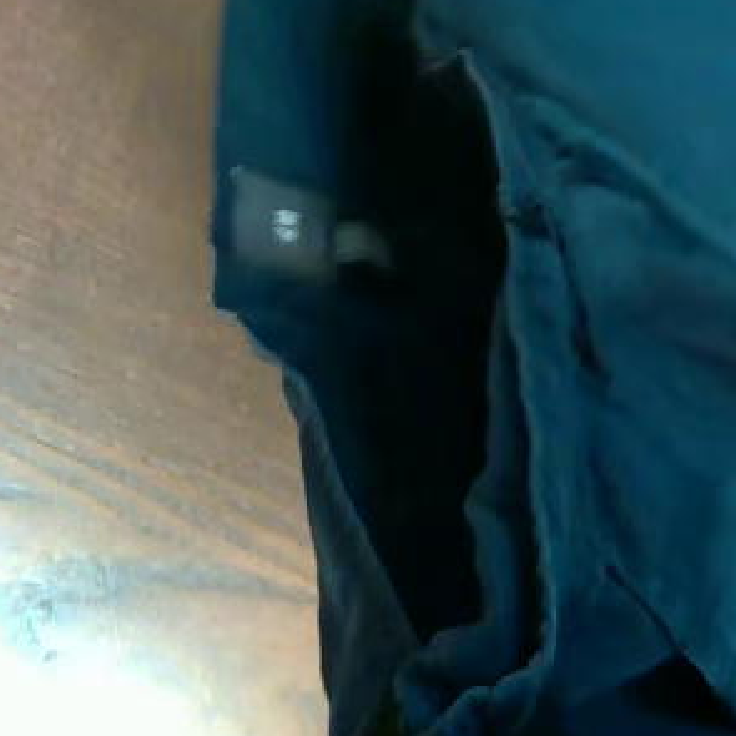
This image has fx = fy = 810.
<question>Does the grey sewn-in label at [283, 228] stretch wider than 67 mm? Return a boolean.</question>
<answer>false</answer>
